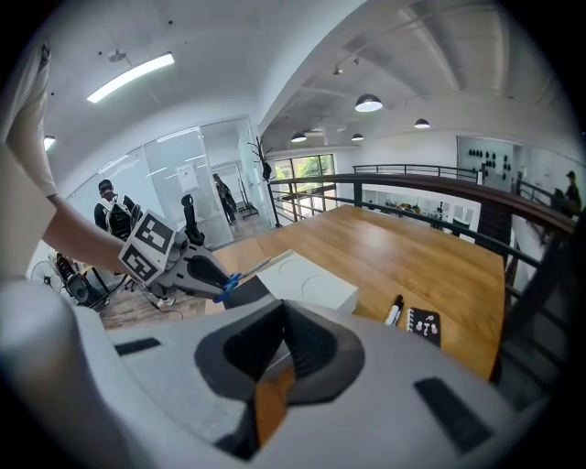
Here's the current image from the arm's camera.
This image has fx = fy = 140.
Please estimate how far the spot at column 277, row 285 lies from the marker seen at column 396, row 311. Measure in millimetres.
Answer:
294 mm.
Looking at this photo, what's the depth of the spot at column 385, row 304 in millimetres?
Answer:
283 mm.
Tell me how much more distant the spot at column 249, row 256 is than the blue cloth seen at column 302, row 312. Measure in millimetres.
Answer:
This image doesn't seem to have a blue cloth in it.
